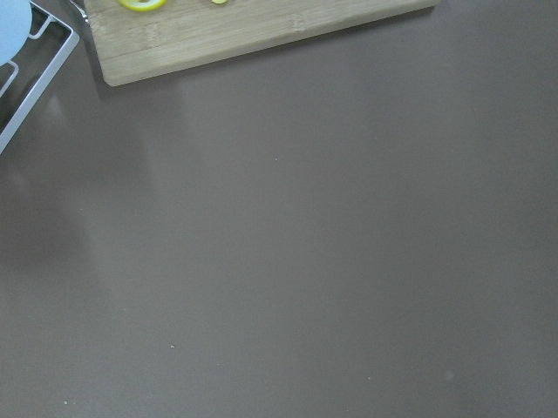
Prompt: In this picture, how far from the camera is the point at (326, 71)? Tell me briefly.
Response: Looks like 39.2 centimetres.

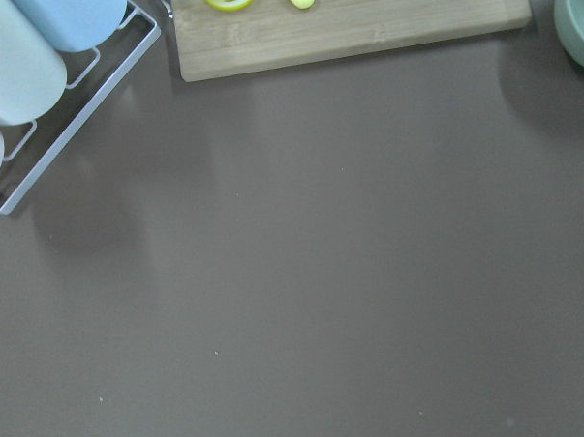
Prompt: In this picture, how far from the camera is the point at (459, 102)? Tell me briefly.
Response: Looks like 42.2 centimetres.

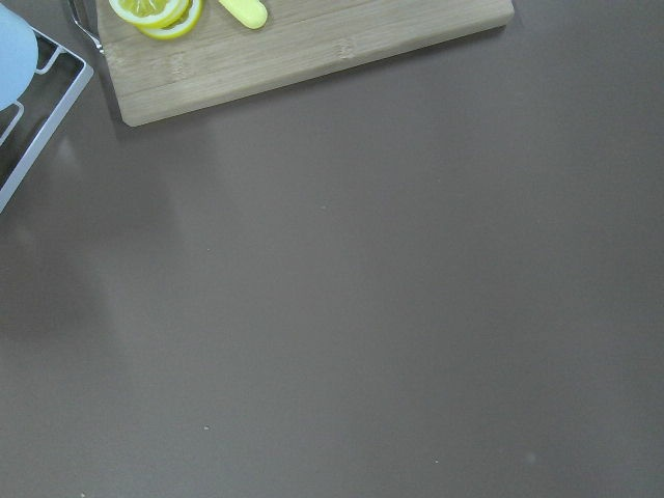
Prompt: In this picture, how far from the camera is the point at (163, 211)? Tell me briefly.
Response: Looks like 39.0 centimetres.

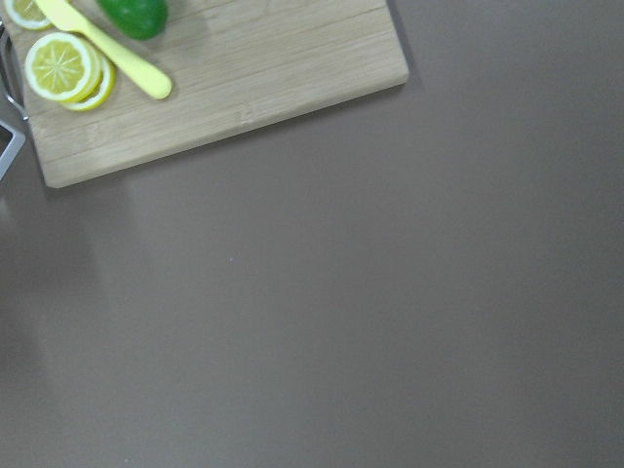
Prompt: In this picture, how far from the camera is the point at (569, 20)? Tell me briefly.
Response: Looks like 39.0 centimetres.

